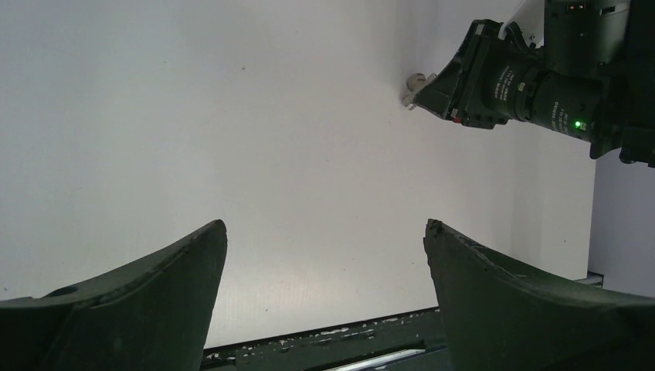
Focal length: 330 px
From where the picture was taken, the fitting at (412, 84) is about 0.442 m away.
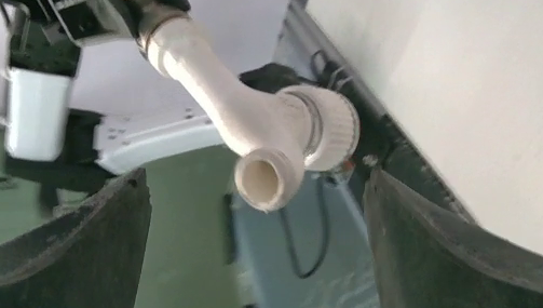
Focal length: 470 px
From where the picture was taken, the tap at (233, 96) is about 0.159 m away.
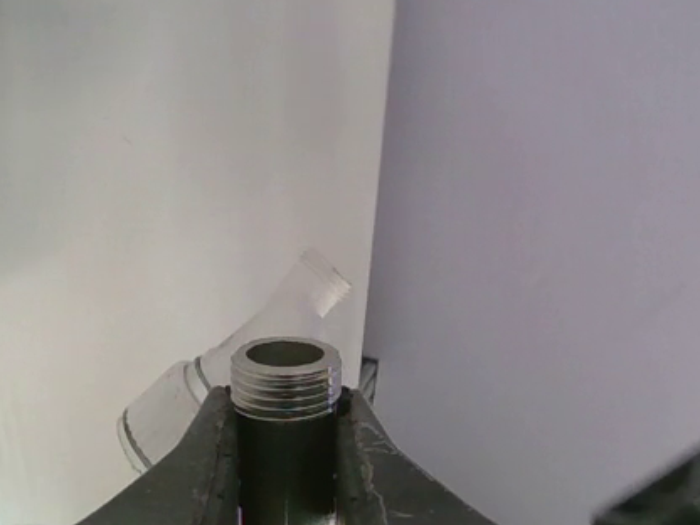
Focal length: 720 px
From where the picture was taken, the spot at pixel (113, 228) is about 0.303 m away.
